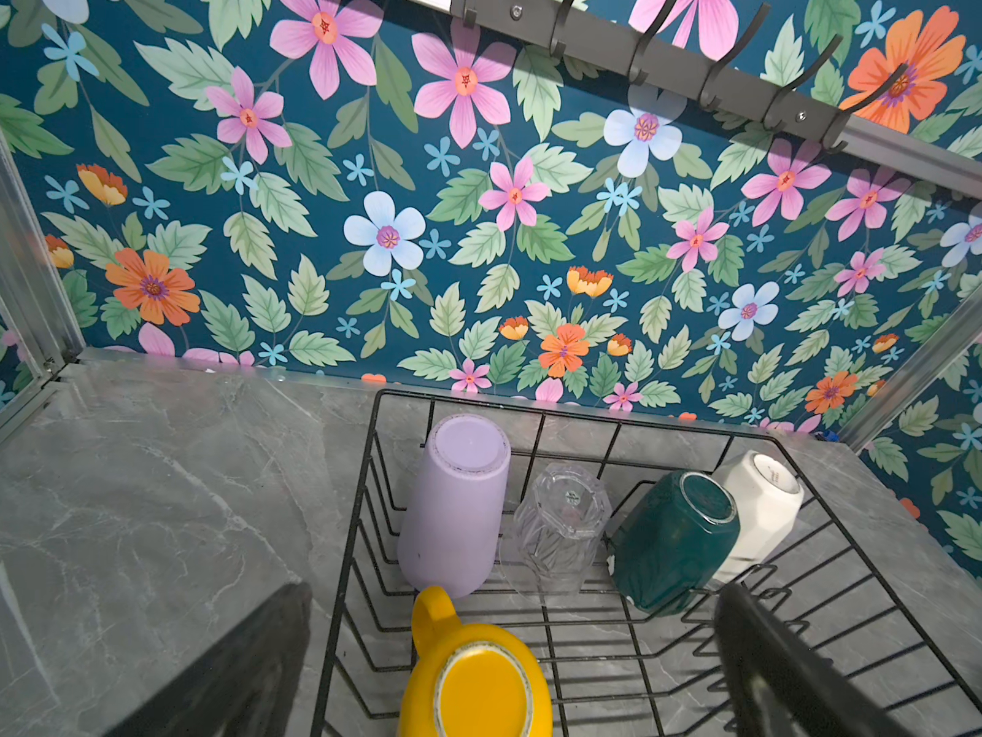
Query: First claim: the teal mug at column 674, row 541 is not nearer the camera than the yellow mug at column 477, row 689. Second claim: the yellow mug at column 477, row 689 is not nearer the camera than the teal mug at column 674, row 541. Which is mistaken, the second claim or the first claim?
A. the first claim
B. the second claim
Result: B
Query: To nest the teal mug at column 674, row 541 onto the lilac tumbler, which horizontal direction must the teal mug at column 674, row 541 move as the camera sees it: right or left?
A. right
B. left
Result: B
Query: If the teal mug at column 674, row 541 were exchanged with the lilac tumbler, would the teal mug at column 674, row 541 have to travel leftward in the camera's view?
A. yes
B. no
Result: A
